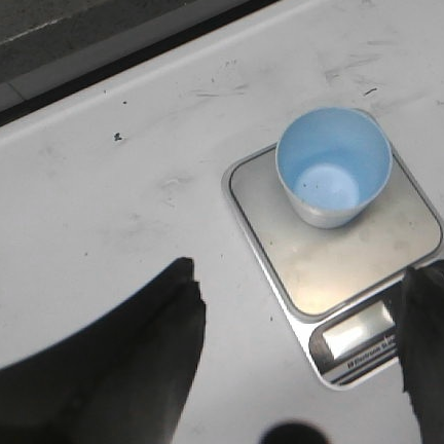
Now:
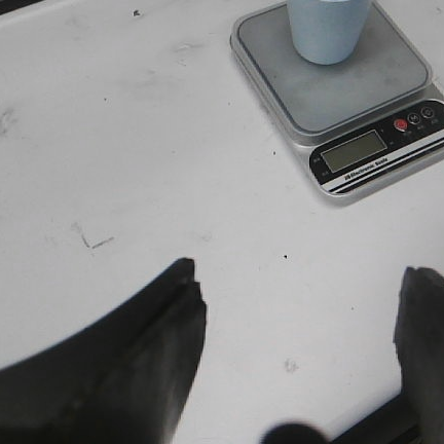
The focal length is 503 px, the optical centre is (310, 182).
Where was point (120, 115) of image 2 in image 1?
[102, 275]
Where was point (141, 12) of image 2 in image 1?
[123, 136]
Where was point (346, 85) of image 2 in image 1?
[351, 252]
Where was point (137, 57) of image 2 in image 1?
[119, 195]
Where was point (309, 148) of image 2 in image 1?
[309, 327]
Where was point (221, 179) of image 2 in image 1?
[213, 357]
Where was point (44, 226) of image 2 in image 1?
hidden
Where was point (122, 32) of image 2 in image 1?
[103, 162]
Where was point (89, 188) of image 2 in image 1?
hidden
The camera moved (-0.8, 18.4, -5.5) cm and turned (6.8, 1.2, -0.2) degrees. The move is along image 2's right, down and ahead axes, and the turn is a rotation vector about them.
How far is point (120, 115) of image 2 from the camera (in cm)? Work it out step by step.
Match in image 1: (102, 275)
Lens distortion: small
Without the rotation = (102, 275) rotated by (-6.8, -1.2, 0.2) degrees = (83, 339)
Disparity in y = 339 - 115 = 224 px
Pixels from centre = 339 - 182 = 157 px
Depth = (focal length * move down - pixels from centre * move ahead) / disparity = (503 * 18.4 - 157 * (-5.5)) / 224 = (9255.2 - (-863.5)) / 224 = 10118.7 / 224 = 45.2 cm
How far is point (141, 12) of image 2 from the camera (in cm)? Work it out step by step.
Match in image 1: (123, 136)
Lens distortion: small
Without the rotation = (123, 136) rotated by (-6.8, -1.2, 0.2) degrees = (112, 195)
Disparity in y = 195 - 12 = 183 px
Pixels from centre = 195 - 182 = 13 px
Depth = (focal length * move down - pixels from centre * move ahead) / disparity = (503 * 18.4 - 13 * (-5.5)) / 183 = (9255.2 - (-71.5)) / 183 = 9326.7 / 183 = 51.0 cm
